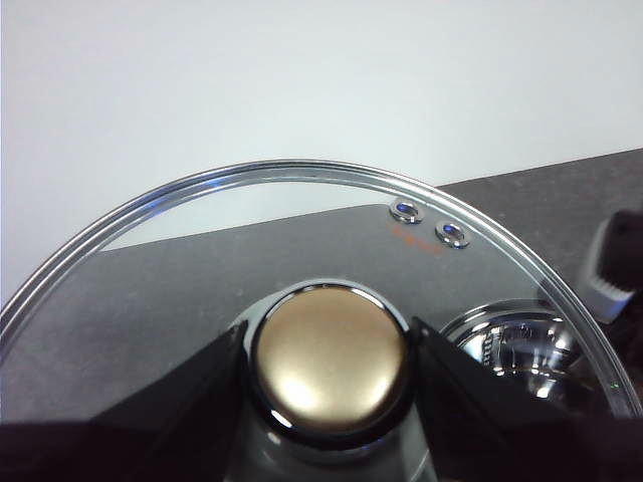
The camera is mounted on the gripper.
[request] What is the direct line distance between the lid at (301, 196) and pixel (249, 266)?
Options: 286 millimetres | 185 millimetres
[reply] 185 millimetres
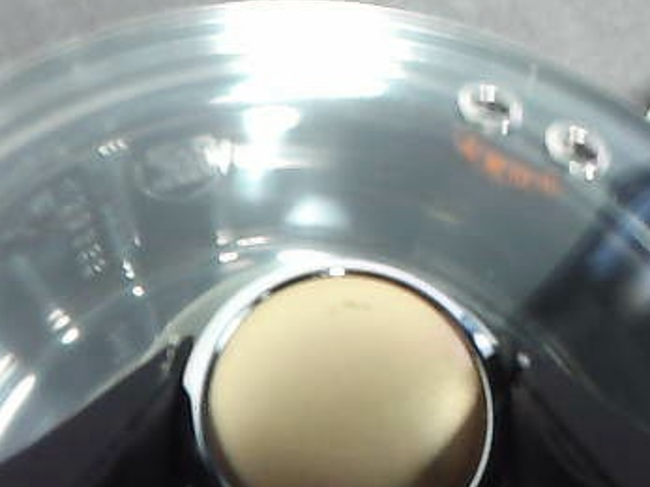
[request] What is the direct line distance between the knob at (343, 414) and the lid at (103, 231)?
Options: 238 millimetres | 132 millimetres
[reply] 132 millimetres
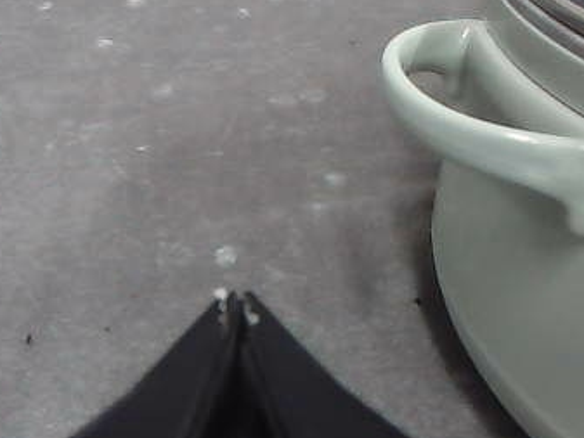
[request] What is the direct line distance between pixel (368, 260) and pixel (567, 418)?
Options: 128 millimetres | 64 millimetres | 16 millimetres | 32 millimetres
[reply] 128 millimetres
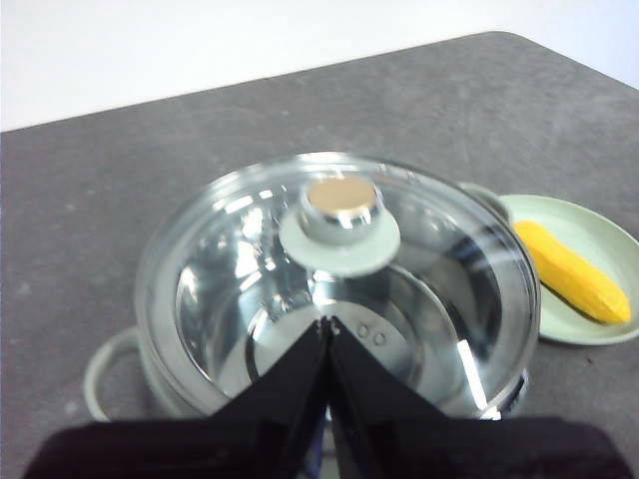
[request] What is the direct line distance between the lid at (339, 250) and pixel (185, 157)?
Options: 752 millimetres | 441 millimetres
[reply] 441 millimetres
